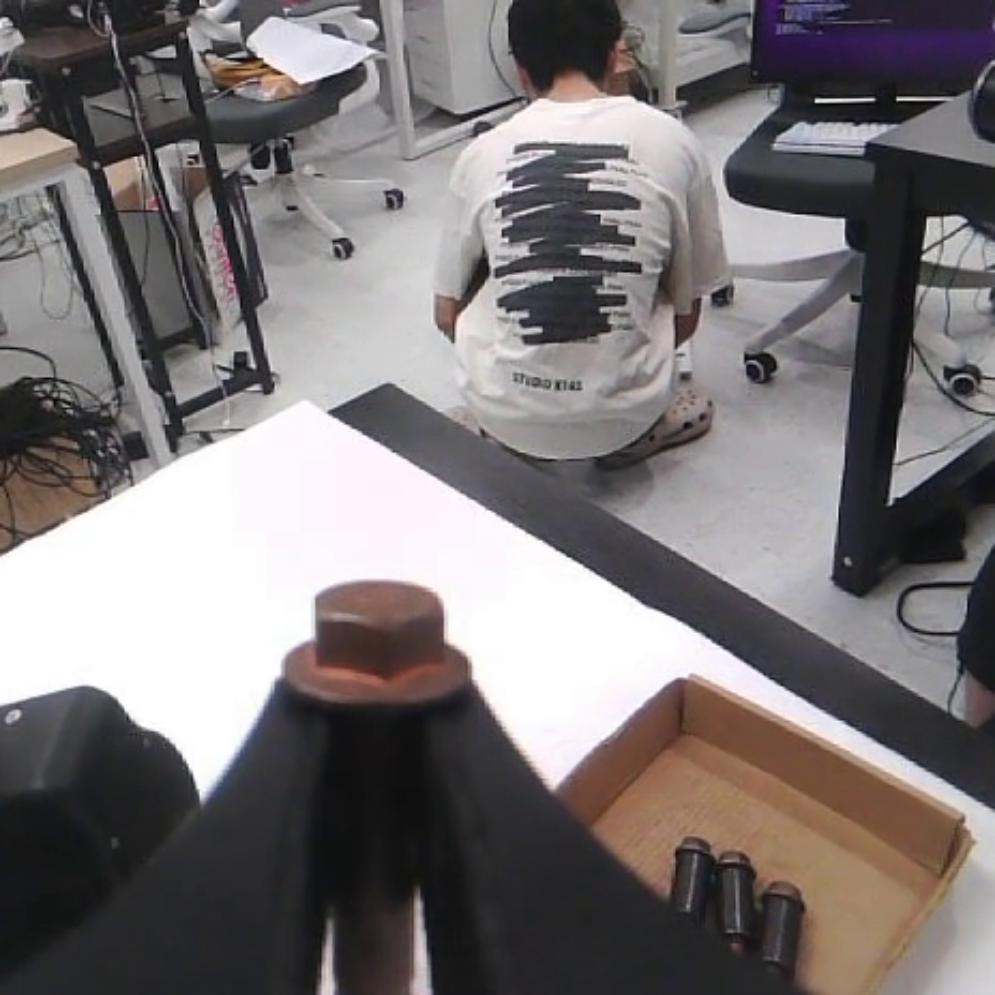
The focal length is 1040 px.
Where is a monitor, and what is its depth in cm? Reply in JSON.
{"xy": [886, 43], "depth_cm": 207.2}
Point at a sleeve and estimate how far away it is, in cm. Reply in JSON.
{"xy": [462, 241], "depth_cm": 189.6}
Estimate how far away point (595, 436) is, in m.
1.822
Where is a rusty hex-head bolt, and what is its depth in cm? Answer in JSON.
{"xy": [380, 652], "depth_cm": 10.2}
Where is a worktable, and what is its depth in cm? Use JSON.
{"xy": [575, 616], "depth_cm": 70.8}
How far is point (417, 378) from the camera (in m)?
2.453
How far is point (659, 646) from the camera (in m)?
0.673
